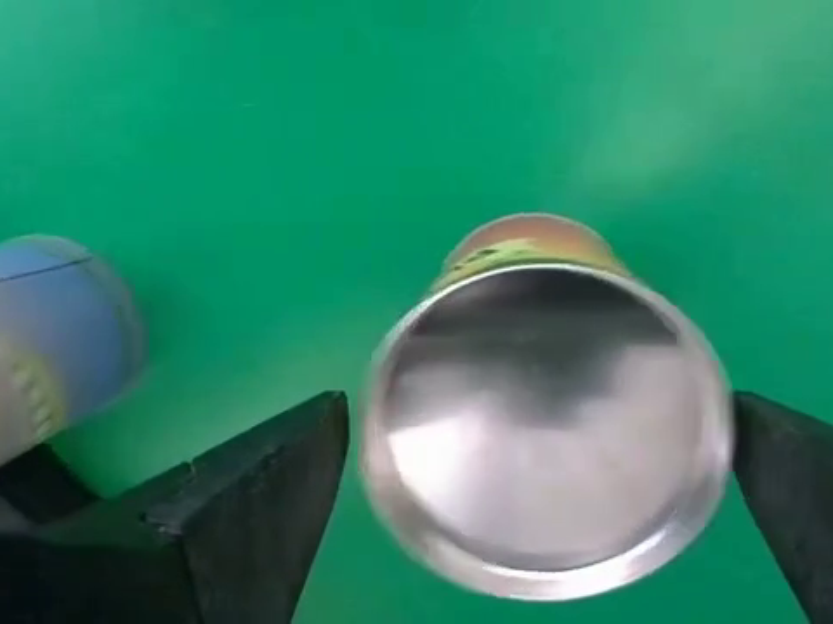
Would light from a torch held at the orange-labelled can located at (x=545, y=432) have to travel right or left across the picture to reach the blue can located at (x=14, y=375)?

left

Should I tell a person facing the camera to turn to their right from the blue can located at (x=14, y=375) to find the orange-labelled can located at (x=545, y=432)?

no

